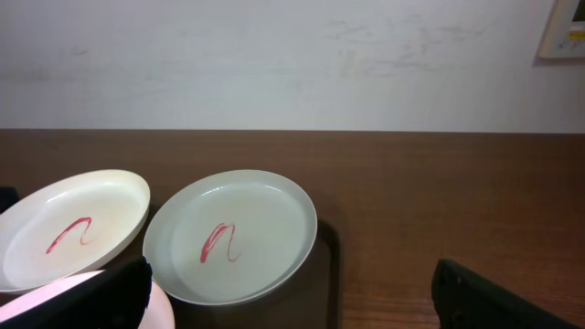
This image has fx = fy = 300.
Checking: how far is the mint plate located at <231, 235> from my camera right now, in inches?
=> About 14.1 inches
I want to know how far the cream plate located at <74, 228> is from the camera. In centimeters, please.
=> About 38.1 centimeters
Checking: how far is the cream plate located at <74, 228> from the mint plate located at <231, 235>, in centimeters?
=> About 21.0 centimeters
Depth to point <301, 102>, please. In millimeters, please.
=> About 630 millimeters
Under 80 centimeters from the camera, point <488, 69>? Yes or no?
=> Yes
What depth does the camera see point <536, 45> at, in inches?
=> About 20.3 inches
